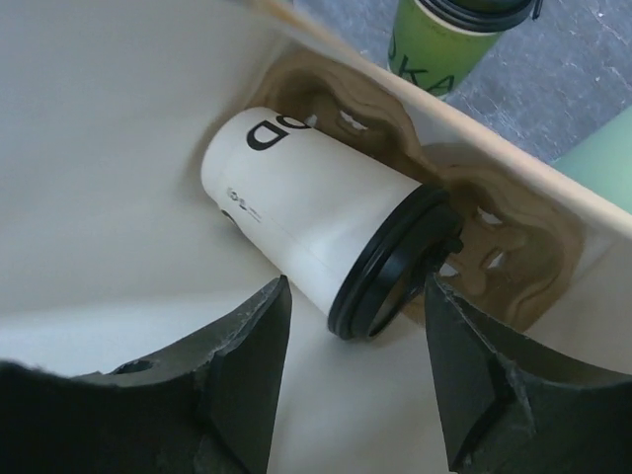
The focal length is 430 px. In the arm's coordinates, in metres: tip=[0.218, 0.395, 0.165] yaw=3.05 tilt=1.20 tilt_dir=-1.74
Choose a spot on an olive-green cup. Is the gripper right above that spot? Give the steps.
Olive-green cup: pixel (445, 30)
Spot straight below the gripper: (344, 298)
Gap right in the image ≈ 0.067 m
Gap up in the image ≈ 0.175 m
Image right, in the arm's axes = (cos(yaw), sin(yaw)) = (cos(3.05), sin(3.05)) = (-0.996, 0.091)
Image up, in the arm's axes = (-sin(yaw), cos(yaw)) = (-0.091, -0.996)
Move = gap right × image right + gap up × image up = 0.067 × (-0.996, 0.091) + 0.175 × (-0.091, -0.996) = (-0.083, -0.168) m
Goal = tip + move = (0.218, 0.395) + (-0.083, -0.168) = (0.135, 0.227) m
Distance to move = √((-0.083)² + (-0.168)²) = 0.187 m
Lined up (within 0.02 m)? 0.187 ≥ 0.02, so no
